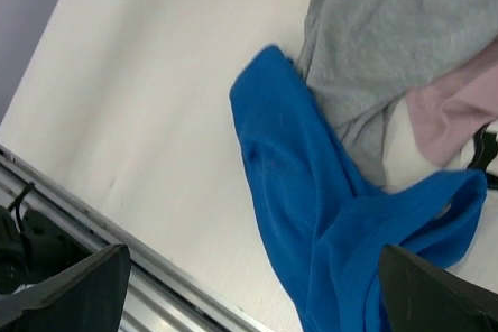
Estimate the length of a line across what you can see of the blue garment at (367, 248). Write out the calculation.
True size ~ 17.7 cm
Opposite edges: (275, 271), (477, 223)
Size in pixels = sqrt((477 - 275)**2 + (271 - 223)**2) = 208 px
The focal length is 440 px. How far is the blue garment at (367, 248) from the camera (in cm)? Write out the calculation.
Depth = focal length * true size / size in pixels = 440 * 17.7 / 208 = 37.4 cm
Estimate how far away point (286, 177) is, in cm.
39.3
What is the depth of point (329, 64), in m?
0.408
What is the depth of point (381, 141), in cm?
40.5
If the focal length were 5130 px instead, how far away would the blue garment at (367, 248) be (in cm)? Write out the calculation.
Depth = focal length * true size / size in pixels = 5130 * 17.7 / 208 = 436.5 cm
